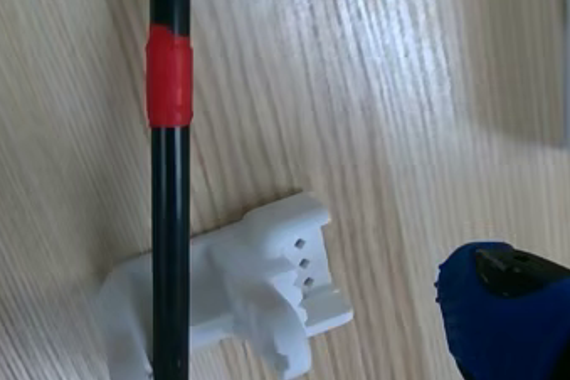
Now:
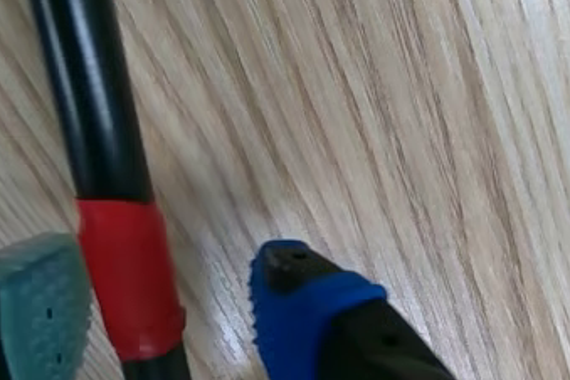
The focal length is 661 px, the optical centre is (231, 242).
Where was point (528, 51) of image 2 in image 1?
[397, 3]
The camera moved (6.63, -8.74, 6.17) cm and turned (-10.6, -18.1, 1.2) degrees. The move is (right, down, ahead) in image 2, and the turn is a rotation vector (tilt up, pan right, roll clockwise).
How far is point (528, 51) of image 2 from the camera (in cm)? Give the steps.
In image 1: (397, 3)
Lens distortion: small
With the camera's turn undone = (397, 3) rotated by (10.6, 18.1, -1.2) degrees = (672, -207)
Parallax in y = -207 − 51 = -258 px
Pixels from centre = -207 − 242 = -449 px
Depth = (focal length × move down − pixels from centre × move ahead) / parallax = (661 × (-8.74) − (-449) × 6.17) / (-258) = (-5777.14 − (-2770.33)) / (-258) = -3006.81 / (-258) = 11.7 cm
